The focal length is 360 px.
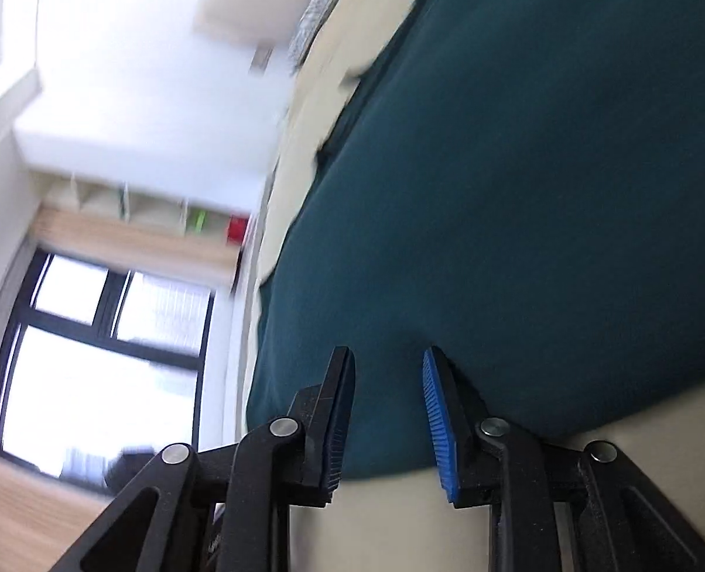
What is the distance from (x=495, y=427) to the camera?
0.251 feet

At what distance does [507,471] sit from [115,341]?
2.982 meters

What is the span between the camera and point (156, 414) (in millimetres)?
2262

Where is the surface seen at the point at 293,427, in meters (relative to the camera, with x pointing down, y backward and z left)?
(0.034, -0.082, 0.015)

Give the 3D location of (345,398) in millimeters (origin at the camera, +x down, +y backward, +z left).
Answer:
(34, -106, 2)

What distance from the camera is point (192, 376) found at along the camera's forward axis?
2484 mm

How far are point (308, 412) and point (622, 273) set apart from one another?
8.7 cm

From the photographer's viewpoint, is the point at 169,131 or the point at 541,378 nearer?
the point at 541,378

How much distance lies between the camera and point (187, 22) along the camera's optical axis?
1481mm

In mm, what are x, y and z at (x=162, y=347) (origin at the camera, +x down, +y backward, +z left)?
(479, -2486, 1464)

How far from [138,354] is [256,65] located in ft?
7.103

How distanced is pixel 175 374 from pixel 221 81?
6.723 feet

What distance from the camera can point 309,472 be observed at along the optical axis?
0.070 metres

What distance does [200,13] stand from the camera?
4.680 feet

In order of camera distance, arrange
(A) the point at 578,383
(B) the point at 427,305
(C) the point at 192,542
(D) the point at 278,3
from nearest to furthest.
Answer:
(C) the point at 192,542 < (A) the point at 578,383 < (B) the point at 427,305 < (D) the point at 278,3

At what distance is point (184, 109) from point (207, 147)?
12.84 inches

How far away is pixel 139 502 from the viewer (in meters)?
0.054

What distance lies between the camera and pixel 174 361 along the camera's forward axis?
2477 mm

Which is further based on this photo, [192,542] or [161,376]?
[161,376]

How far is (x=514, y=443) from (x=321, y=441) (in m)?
0.045

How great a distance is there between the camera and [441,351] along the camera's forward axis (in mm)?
119

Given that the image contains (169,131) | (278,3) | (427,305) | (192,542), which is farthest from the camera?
(169,131)

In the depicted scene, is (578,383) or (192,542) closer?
(192,542)
